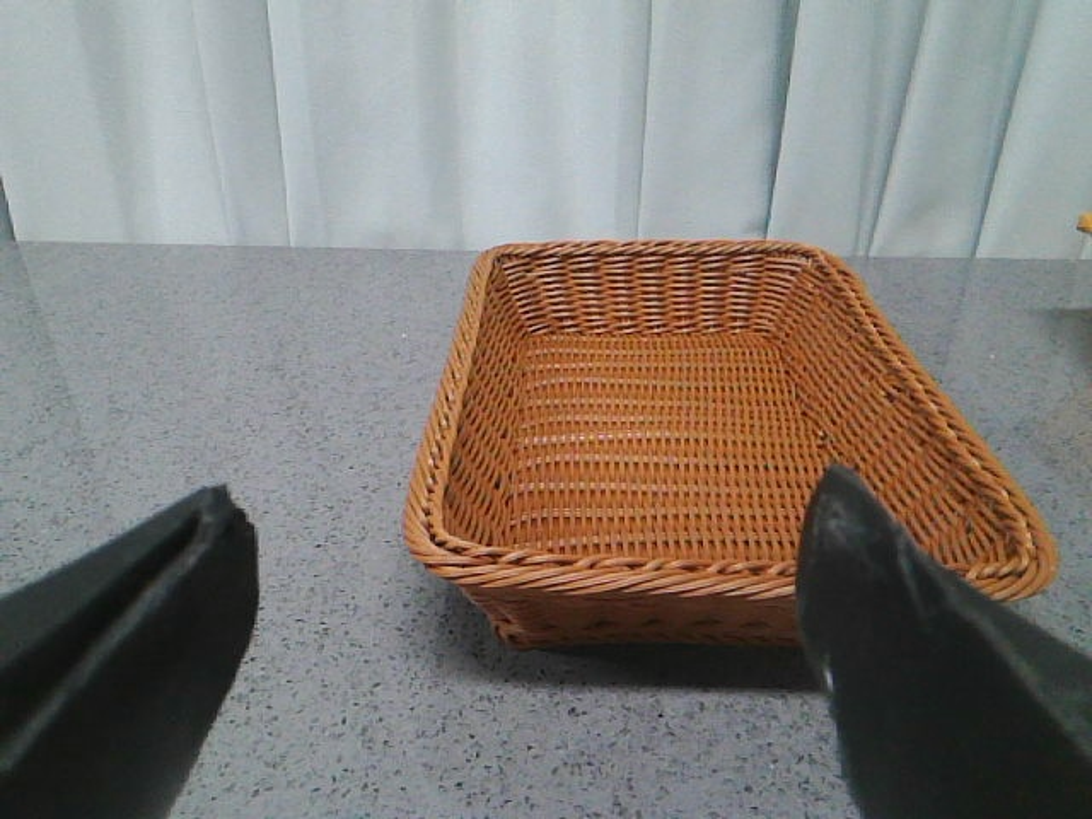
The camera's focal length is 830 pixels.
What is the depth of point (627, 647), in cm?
34.7
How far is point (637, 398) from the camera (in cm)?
51.3
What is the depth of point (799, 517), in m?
0.412
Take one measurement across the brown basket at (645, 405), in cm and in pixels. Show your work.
Real size ≈ 24.2 cm
Edge pixels: (422, 446), (979, 438)
Size in the image = √((979 − 422)² + (446 − 438)²) = 557 px
